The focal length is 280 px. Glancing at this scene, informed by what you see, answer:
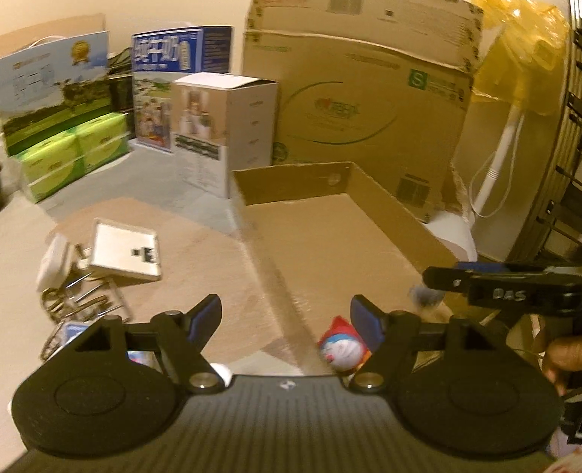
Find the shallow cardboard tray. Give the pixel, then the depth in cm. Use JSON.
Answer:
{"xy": [404, 222], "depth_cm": 37.2}

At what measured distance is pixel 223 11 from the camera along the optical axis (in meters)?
0.918

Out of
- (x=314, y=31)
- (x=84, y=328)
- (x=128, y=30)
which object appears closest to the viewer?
(x=84, y=328)

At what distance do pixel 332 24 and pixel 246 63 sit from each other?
6.83 inches

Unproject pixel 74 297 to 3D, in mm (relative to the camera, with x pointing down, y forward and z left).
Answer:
(73, 252, 252)

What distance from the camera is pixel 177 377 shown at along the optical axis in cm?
6.0

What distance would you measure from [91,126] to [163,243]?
1.118 ft

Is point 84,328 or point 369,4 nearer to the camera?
point 84,328

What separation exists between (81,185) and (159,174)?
0.547ft

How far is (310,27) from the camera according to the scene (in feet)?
1.183

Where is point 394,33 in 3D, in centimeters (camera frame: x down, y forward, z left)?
(-29.9, 31.7, -15.6)

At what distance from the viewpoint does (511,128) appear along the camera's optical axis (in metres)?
0.614

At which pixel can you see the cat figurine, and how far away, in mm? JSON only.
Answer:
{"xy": [342, 352], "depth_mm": 222}

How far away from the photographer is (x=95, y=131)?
0.441 meters

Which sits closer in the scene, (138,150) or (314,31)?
(314,31)

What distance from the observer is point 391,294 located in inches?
12.87

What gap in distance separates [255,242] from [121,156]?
0.447 metres

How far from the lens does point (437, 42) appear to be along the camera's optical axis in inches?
11.70

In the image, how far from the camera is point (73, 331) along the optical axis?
17.8 cm
